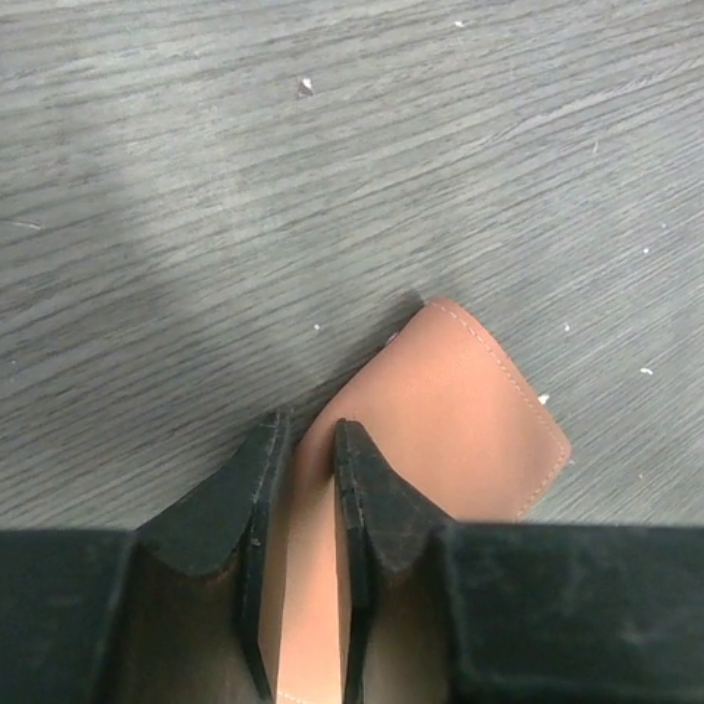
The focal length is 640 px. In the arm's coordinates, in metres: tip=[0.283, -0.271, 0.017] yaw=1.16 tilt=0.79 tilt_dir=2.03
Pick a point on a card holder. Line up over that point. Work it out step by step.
Card holder: at (461, 404)
Where the gripper would land: (299, 427)
Gap right in the image ≈ 0.041 m
Gap up in the image ≈ 0.001 m
Image right, in the arm's axes = (cos(yaw), sin(yaw)) = (cos(1.16), sin(1.16)) = (0.399, 0.917)
Image up, in the arm's axes = (-sin(yaw), cos(yaw)) = (-0.917, 0.399)
Move = gap right · image right + gap up · image up = 0.041 · (0.399, 0.917) + 0.001 · (-0.917, 0.399) = (0.015, 0.038) m
Goal = tip + move = (0.283, -0.271) + (0.015, 0.038) = (0.298, -0.233) m
Distance to move = √(0.015² + 0.038²) = 0.041 m
Already lined up (within 0.02 m)? 0.041 ≥ 0.02, so no
